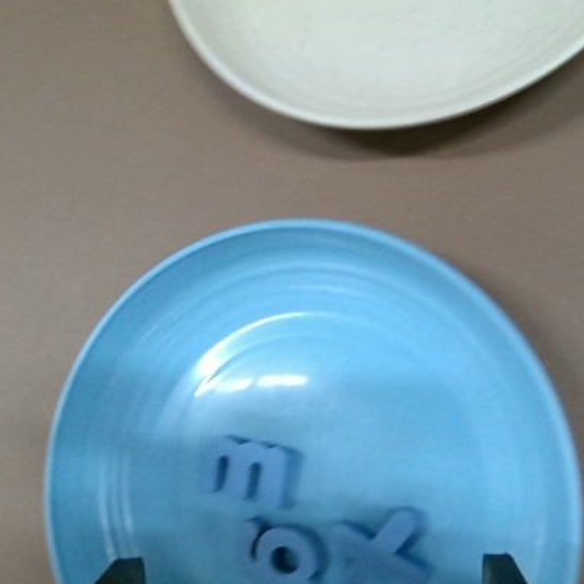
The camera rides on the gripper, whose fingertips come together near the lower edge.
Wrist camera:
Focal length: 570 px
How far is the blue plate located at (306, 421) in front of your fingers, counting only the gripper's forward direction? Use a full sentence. Looking down the gripper's axis, the fingertips are behind the blue plate located at (306, 421) by 0.066 m.
